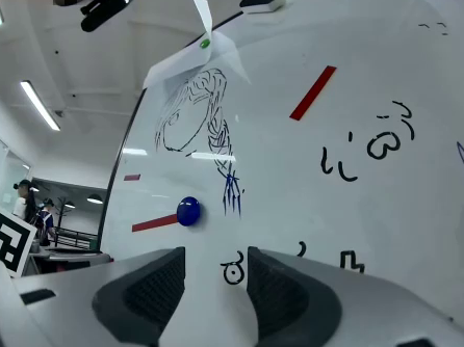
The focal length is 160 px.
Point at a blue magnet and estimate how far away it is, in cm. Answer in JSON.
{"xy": [189, 206], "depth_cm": 14.6}
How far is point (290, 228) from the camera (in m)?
0.10
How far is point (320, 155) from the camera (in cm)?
10.8
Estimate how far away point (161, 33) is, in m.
1.78
